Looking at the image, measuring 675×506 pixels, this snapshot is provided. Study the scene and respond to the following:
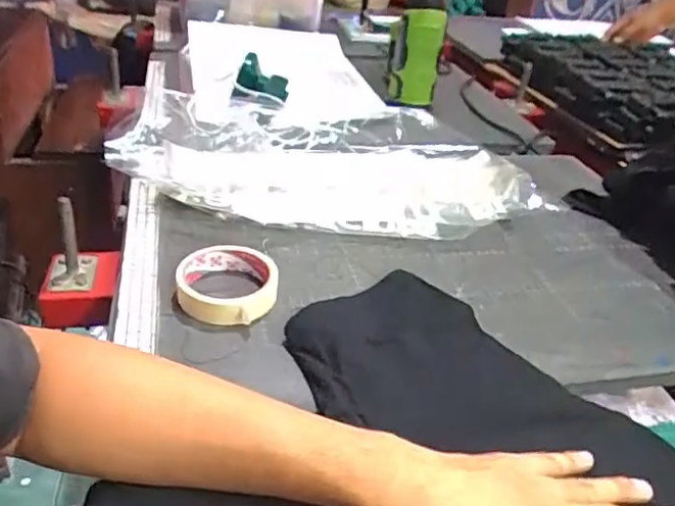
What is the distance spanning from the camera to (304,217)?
2.189 ft

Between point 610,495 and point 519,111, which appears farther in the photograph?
point 519,111

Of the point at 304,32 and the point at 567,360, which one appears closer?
the point at 567,360

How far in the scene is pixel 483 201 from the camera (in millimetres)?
701

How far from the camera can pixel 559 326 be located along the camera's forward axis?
0.55 meters

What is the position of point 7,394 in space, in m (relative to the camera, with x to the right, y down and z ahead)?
(-0.192, 0.082, 0.338)

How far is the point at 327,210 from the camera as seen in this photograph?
665 mm

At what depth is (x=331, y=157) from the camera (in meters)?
0.72

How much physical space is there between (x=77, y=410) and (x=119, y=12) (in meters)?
2.19

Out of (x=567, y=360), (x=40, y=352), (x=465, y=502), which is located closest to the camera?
(x=465, y=502)

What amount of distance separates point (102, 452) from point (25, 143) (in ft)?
7.93

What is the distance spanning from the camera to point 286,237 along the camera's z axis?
0.64m

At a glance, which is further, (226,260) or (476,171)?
(476,171)

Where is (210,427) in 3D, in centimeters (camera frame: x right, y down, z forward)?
(-7.7, 10.6, 35.6)

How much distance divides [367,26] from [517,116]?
59.2 centimetres

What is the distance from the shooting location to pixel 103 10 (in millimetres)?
2275

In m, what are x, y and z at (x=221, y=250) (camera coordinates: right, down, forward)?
(-0.112, -0.002, 0.564)

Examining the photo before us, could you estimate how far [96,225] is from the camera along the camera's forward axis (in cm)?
164.9

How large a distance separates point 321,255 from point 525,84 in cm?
74.5

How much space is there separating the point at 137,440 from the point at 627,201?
2.043 ft

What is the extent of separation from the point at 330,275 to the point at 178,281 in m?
0.15

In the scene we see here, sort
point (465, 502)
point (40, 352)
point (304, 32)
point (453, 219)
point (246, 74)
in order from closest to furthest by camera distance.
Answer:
point (465, 502) < point (40, 352) < point (453, 219) < point (246, 74) < point (304, 32)

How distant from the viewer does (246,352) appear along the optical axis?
49.1cm
